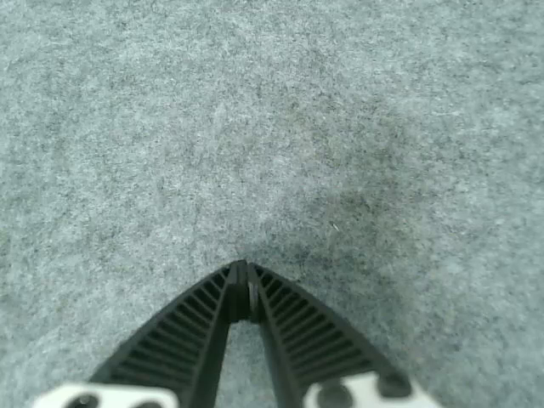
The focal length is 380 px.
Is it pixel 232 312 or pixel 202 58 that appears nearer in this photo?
pixel 232 312

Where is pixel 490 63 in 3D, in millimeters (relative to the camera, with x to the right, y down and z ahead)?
(114, -73, 200)

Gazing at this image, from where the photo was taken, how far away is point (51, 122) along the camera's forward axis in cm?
18.6

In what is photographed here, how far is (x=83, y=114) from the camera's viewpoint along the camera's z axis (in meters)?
0.188

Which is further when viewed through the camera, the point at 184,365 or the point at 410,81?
the point at 410,81

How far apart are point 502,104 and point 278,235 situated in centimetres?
13.1

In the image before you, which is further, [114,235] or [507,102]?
[507,102]

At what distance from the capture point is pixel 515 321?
0.157 m

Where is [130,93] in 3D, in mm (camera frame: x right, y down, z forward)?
(-70, -56, 192)

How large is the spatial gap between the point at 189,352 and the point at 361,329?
8.9cm

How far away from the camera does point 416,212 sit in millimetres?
173

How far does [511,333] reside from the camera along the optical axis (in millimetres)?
155

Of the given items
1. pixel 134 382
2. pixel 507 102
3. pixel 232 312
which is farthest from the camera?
pixel 507 102

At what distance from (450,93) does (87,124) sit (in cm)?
18.0

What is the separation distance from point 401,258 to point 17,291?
6.38 inches

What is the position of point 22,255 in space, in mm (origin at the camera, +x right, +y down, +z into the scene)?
(-106, 22, 165)

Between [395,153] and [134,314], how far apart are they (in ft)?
0.447

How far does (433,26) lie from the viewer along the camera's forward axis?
208mm

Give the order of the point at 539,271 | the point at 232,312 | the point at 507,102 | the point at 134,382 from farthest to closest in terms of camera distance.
the point at 507,102
the point at 539,271
the point at 232,312
the point at 134,382

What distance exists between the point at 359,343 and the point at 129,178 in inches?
5.21

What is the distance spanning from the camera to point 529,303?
15.9 centimetres

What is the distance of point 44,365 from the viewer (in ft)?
0.492

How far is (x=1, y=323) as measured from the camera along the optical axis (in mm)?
155
